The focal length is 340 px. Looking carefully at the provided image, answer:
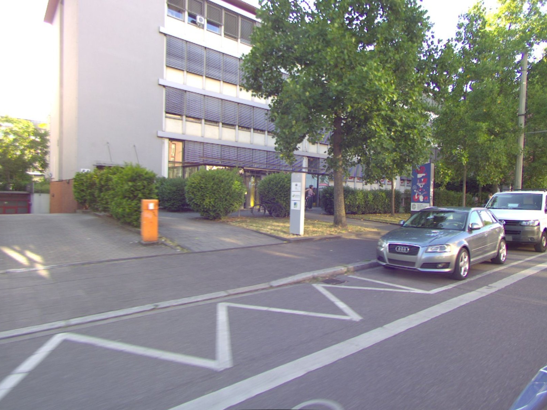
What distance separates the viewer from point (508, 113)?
20392 millimetres

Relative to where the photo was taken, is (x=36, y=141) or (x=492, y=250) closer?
(x=492, y=250)

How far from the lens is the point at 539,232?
33.7 feet

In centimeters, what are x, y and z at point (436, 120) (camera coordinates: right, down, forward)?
(1022, -514, 2110)

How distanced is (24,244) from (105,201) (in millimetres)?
4827

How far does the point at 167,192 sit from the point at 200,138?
7640 mm

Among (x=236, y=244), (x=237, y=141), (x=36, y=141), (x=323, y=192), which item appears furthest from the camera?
(x=36, y=141)

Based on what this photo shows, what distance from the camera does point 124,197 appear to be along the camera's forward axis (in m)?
11.3

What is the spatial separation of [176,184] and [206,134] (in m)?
8.04

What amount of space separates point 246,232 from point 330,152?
19.5ft

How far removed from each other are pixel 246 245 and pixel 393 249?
407 cm

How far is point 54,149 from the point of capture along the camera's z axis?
2747 centimetres

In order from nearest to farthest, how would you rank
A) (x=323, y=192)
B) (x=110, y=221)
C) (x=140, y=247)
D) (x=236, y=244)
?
(x=140, y=247) < (x=236, y=244) < (x=110, y=221) < (x=323, y=192)

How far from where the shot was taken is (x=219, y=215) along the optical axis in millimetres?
14398

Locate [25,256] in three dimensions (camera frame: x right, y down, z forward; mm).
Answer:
(-5339, 1059, 7412)

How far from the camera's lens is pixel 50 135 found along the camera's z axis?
29.7 meters

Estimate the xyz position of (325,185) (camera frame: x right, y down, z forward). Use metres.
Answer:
(3.18, -1.12, 20.47)

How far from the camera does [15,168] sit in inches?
1686

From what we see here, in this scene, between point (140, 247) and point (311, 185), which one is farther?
point (311, 185)

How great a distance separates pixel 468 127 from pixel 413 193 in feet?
18.1

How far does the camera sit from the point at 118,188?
11.6 m

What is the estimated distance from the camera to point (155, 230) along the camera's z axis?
35.0ft

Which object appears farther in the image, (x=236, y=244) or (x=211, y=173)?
(x=211, y=173)
